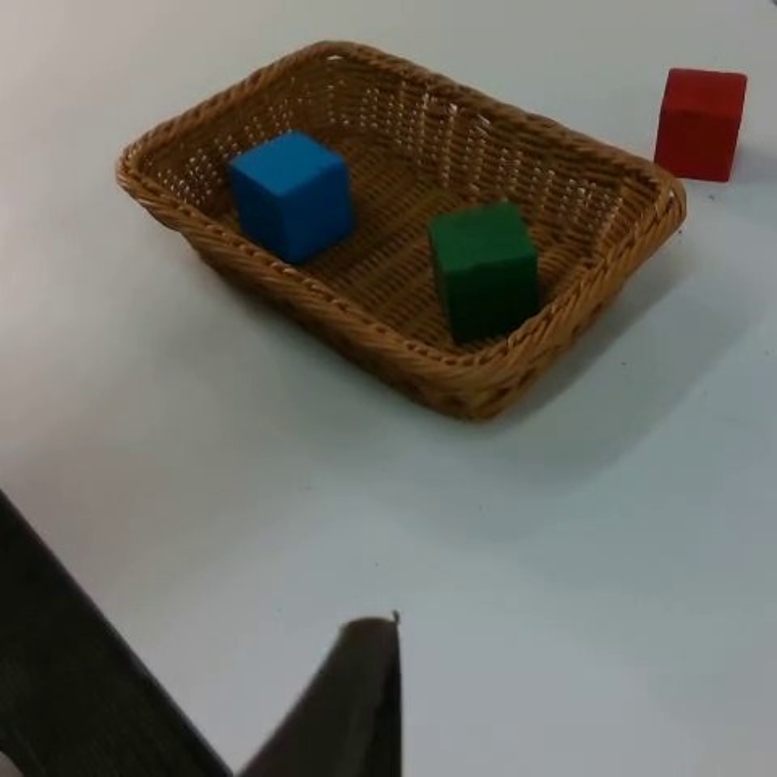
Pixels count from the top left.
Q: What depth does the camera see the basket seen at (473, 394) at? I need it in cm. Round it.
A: 48 centimeters.
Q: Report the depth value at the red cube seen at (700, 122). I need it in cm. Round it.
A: 61 centimeters.
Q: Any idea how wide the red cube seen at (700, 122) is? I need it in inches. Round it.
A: 2 inches.
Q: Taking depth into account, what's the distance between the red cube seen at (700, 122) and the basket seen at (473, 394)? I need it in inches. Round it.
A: 10 inches.
